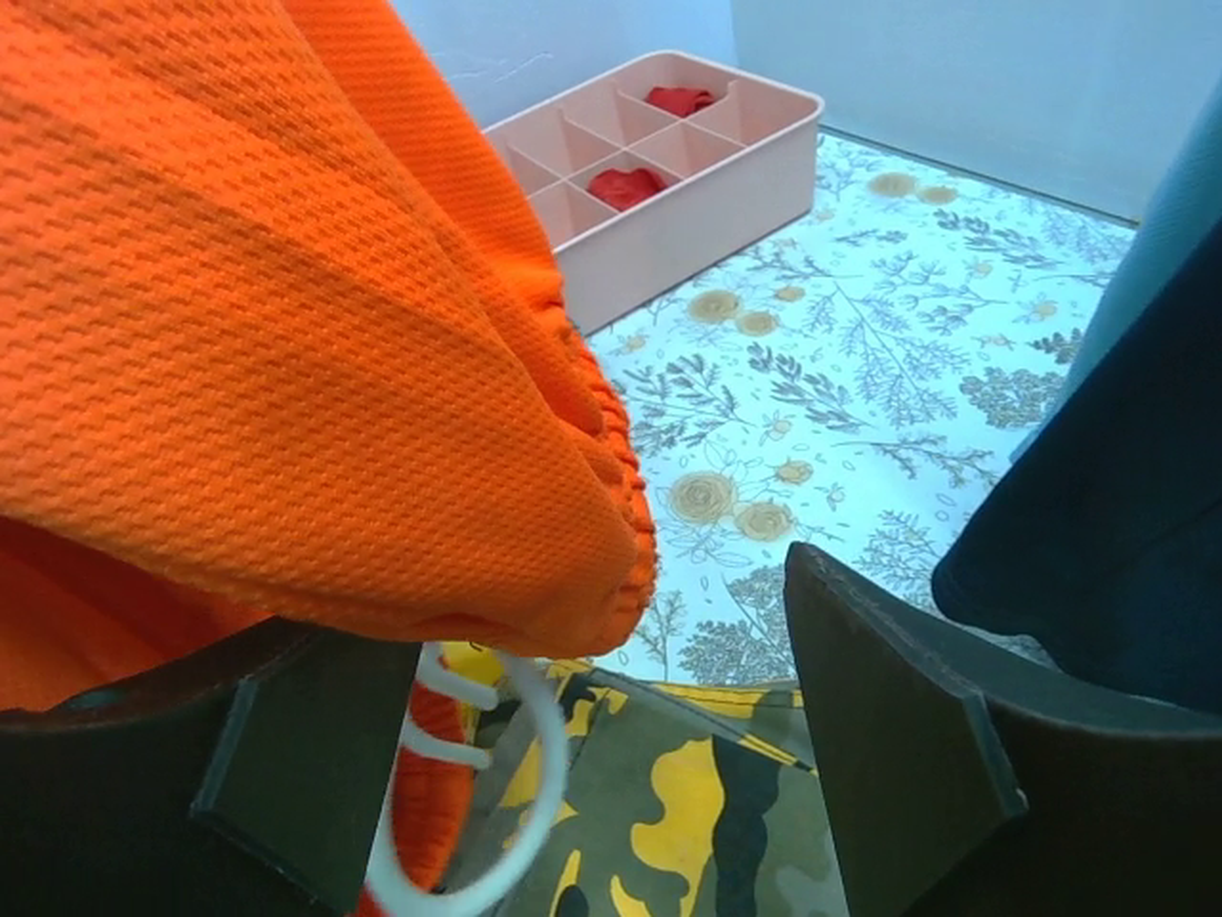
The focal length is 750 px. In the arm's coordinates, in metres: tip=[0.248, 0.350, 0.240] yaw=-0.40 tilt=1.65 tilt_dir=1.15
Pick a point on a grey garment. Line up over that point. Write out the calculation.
Grey garment: pixel (1186, 205)
Spot straight below the gripper: (604, 563)
Offset right in the image ≈ 0.170 m
Offset up in the image ≈ 0.117 m
Image right, in the arm's axes = (cos(yaw), sin(yaw)) = (cos(-0.40), sin(-0.40)) = (0.921, -0.389)
Image up, in the arm's axes = (-sin(yaw), cos(yaw)) = (0.389, 0.921)
Move = offset right × image right + offset up × image up = 0.170 × (0.921, -0.389) + 0.117 × (0.389, 0.921) = (0.202, 0.042) m
Goal = tip + move = (0.248, 0.350) + (0.202, 0.042) = (0.450, 0.392) m
Length of the move = √(0.202² + 0.042²) = 0.206 m
Lined up before moving (within 0.02 m)? 0.206 ≥ 0.02, so no
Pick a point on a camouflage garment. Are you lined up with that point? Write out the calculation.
Camouflage garment: pixel (694, 816)
Spot straight below the gripper: (604, 563)
Offset right in the image ≈ -0.007 m (measured in the arm's xy plane; from this camera angle, the point appears right of the landing spot)
Offset up in the image ≈ 0.016 m (measured in the arm's xy plane; from this camera angle, the point appears below the landing spot)
Image right, in the arm's axes = (cos(yaw), sin(yaw)) = (cos(-0.40), sin(-0.40)) = (0.921, -0.389)
Image up, in the arm's axes = (-sin(yaw), cos(yaw)) = (0.389, 0.921)
Move = offset right × image right + offset up × image up = -0.007 × (0.921, -0.389) + 0.016 × (0.389, 0.921) = (0.000, 0.017) m
Goal = tip + move = (0.248, 0.350) + (0.000, 0.017) = (0.248, 0.367) m
Length of the move = √(0.000² + 0.017²) = 0.017 m
Lined up (within 0.02 m)? 0.017 < 0.02, so yes
